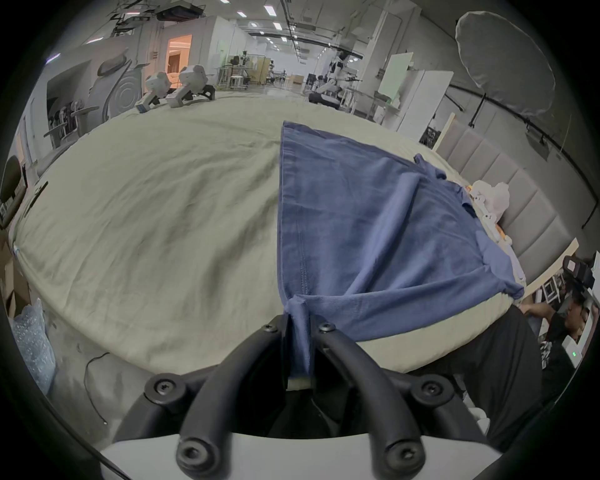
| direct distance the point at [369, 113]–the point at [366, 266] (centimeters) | 543 |
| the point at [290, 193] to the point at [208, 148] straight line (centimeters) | 16 |
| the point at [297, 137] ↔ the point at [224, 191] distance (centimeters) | 22 |
